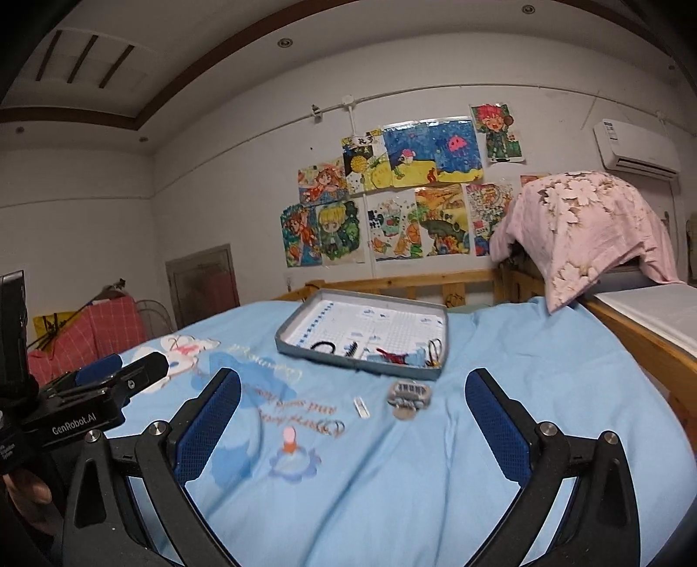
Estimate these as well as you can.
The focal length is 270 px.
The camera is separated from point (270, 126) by 1.50 metres.
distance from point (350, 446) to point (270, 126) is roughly 1.87 metres
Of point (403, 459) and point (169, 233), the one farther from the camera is point (169, 233).
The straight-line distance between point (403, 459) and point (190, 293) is 2.32 metres.
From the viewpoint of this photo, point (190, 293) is 2.05 metres away.
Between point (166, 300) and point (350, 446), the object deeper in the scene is point (166, 300).
